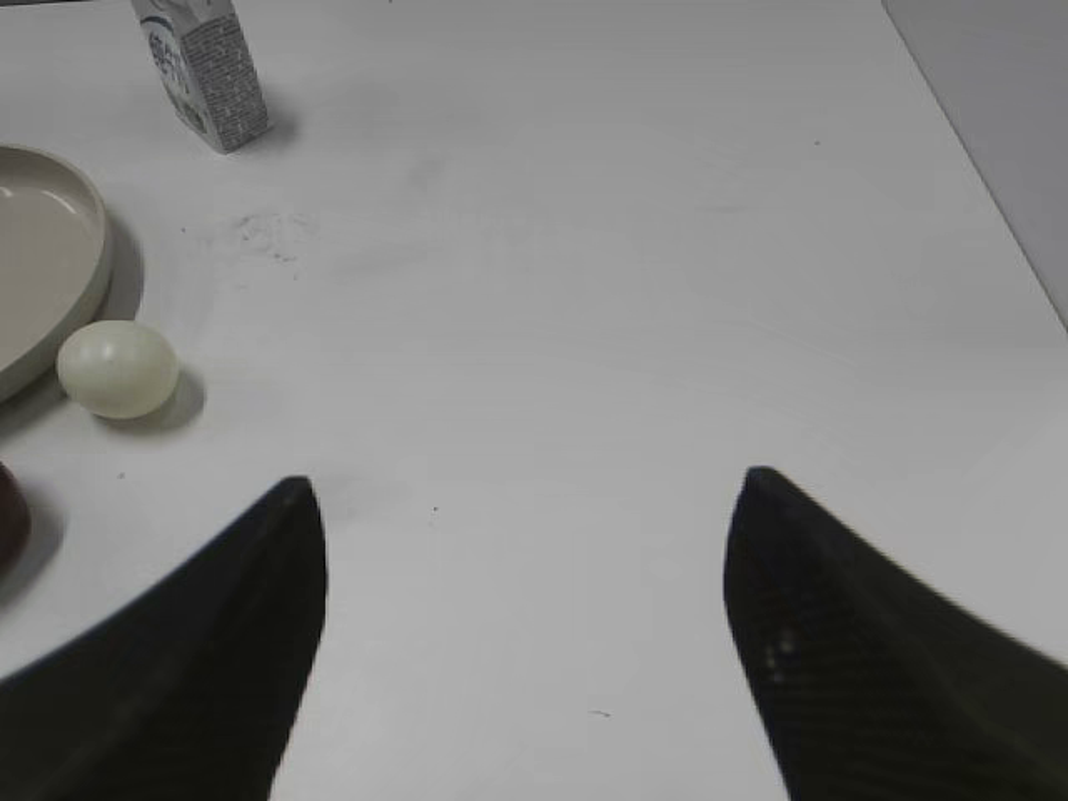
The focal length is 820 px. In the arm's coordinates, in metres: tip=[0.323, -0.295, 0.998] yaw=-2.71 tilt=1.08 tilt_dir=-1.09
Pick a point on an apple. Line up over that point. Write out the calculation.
Apple: pixel (9, 518)
Where the gripper would land: below the image
Error right in the image ≈ -0.234 m
Error up in the image ≈ 0.113 m
Image right, in the arm's axes = (cos(yaw), sin(yaw)) = (cos(-2.71), sin(-2.71)) = (-0.908, -0.418)
Image up, in the arm's axes = (-sin(yaw), cos(yaw)) = (0.418, -0.908)
Move = error right * image right + error up * image up = -0.234 * (-0.908, -0.418) + 0.113 * (0.418, -0.908) = (0.260, -0.005) m
Target = tip + move = (0.323, -0.295) + (0.260, -0.005) = (0.583, -0.300) m
Distance to move = sqrt(0.260^2 + (-0.005)^2) = 0.260 m
Lined up before moving (within 0.02 m)? 0.260 >= 0.02, so no
